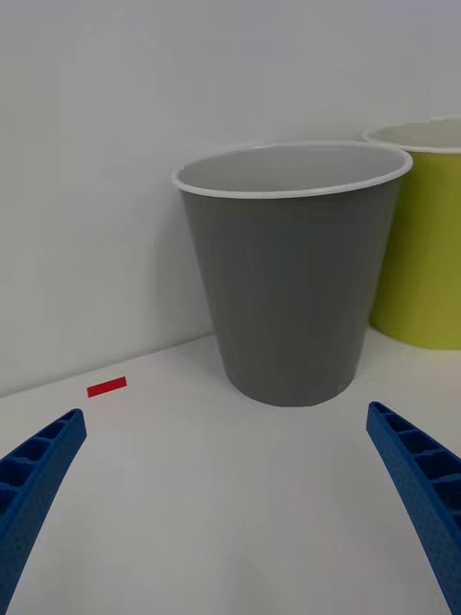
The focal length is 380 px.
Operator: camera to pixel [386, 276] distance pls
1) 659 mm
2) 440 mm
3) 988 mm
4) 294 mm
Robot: 2)
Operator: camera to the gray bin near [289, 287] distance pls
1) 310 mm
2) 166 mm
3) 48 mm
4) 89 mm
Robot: 1)
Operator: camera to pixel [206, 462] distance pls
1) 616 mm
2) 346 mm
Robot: 2)
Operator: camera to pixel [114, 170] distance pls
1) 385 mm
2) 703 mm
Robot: 1)
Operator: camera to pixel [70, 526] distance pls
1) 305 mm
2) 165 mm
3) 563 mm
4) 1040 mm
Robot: 1)
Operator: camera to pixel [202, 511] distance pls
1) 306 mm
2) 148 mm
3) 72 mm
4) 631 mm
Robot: 1)
